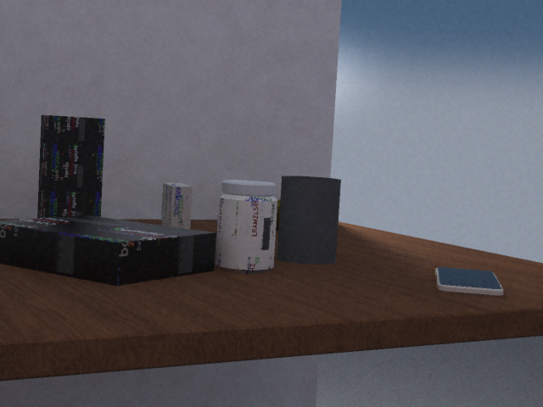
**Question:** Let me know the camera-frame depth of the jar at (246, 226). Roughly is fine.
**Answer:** approx. 3 feet

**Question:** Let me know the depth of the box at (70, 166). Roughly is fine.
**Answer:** approx. 4 feet

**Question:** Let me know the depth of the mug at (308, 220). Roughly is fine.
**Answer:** approx. 4 feet

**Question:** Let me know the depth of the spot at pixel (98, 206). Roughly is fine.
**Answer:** approx. 4 feet

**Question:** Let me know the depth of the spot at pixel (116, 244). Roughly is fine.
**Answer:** approx. 3 feet

